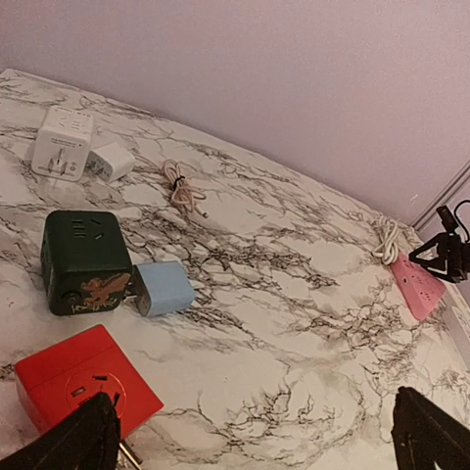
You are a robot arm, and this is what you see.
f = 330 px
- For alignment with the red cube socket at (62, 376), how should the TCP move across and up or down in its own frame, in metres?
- You'd move 0.095 m left and 0.030 m down.
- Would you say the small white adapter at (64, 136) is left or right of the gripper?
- Left, no doubt.
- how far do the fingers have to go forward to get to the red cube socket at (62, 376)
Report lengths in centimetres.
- About 3.3 cm.
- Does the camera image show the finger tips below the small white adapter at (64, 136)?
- Yes.
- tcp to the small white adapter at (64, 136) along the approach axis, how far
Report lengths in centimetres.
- It's 22.7 cm.
